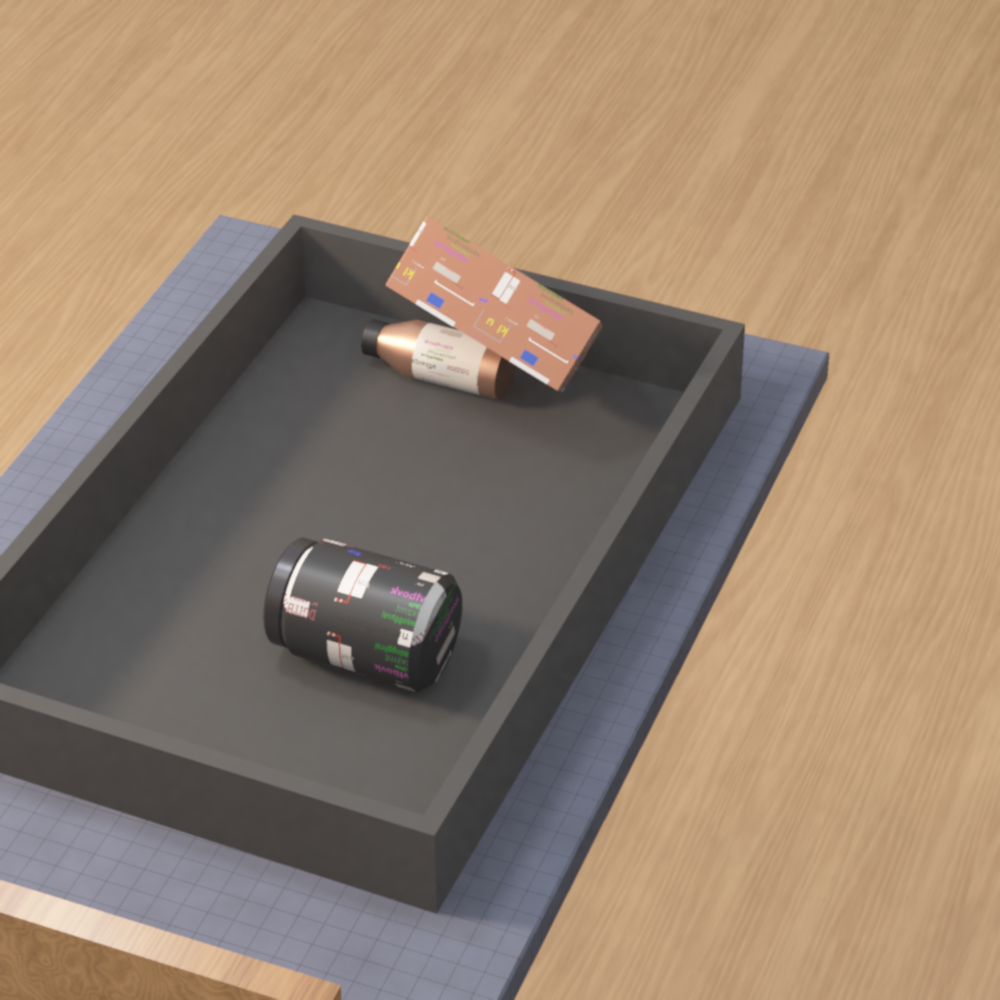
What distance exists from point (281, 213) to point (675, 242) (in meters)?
0.58

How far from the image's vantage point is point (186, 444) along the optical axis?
222.2cm

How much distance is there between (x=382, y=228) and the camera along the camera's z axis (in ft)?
13.31

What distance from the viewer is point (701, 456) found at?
7.204ft

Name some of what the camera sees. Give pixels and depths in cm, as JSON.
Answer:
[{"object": "jar", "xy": [363, 612], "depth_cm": 195.8}, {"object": "box", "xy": [494, 304], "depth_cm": 214.0}]

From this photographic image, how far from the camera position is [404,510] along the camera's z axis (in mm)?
2158

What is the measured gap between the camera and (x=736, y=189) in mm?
4129

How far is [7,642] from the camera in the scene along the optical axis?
202.5cm

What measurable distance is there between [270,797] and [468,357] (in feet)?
1.70

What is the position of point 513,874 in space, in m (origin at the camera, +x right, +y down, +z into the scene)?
(0.009, 0.251, 1.873)

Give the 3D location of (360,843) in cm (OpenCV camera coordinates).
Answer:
(-9.1, 22.5, 183.3)

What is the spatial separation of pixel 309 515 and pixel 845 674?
132.0cm

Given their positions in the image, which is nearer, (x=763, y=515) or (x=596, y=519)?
(x=596, y=519)

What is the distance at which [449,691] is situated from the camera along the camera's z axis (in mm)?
2004

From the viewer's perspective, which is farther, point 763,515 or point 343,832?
point 763,515

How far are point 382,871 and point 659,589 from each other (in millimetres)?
363

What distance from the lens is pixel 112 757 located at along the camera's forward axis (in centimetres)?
188.5
